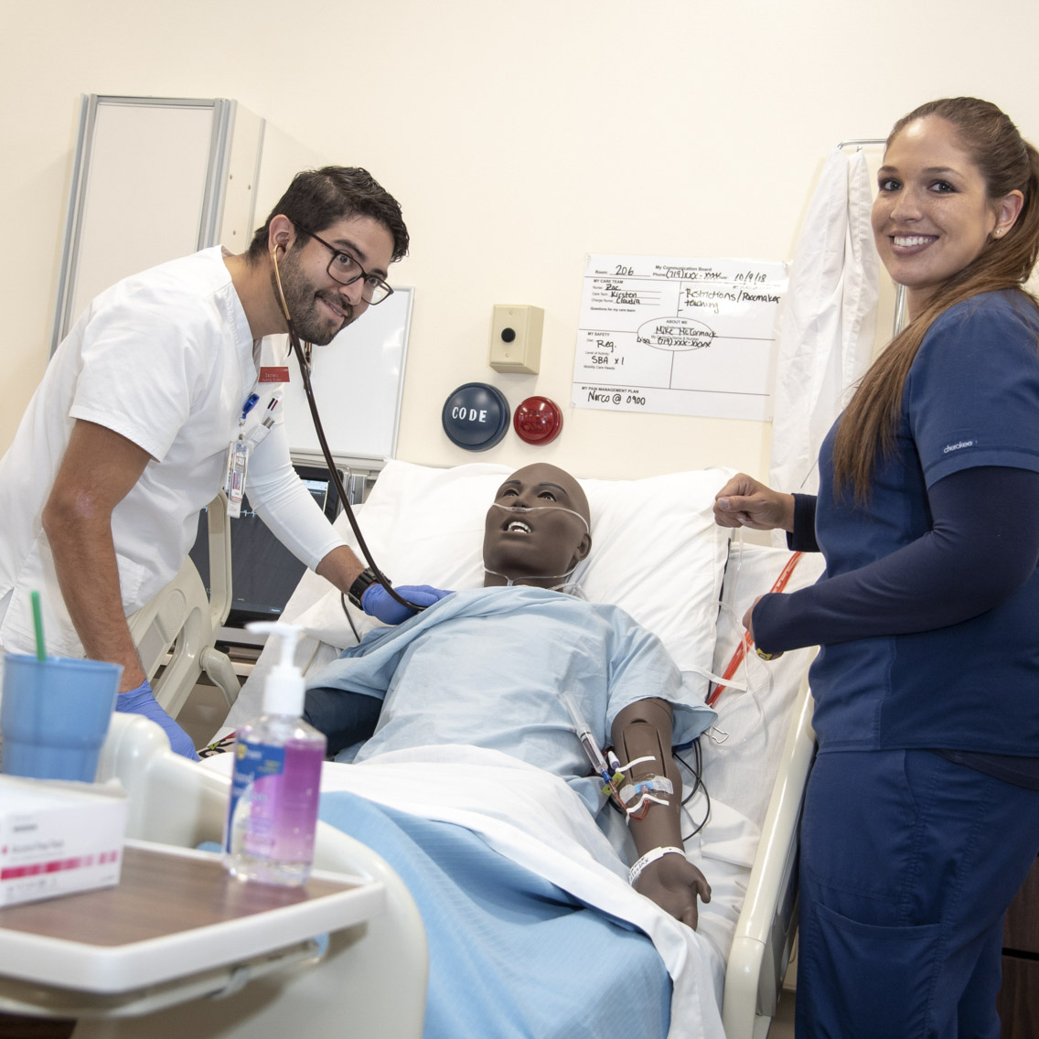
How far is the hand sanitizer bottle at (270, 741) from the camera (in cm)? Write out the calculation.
Opposite edges: (293, 624), (263, 883)
Real size: about 16.3 cm
Size in pixels = sqrt((293 - 263)^2 + (883 - 624)^2) = 261 px
Focal length: about 1020 px
Distance from the camera = focal length * real size / size in pixels = 1020 * 16.3 / 261 = 63.7 cm
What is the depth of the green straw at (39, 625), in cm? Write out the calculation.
Opposite edges: (35, 590), (41, 661)
Real size: about 4.7 cm
Size in pixels = sqrt((41 - 35)^2 + (661 - 590)^2) = 71 px
Distance from the camera = focal length * real size / size in pixels = 1020 * 4.7 / 71 = 67.5 cm
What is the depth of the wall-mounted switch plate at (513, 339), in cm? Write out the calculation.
Opposite edges: (518, 304), (518, 373)
Real size: about 17.2 cm
Size in pixels = 373 - 304 = 69 px
Distance from the camera = focal length * real size / size in pixels = 1020 * 17.2 / 69 = 254.3 cm
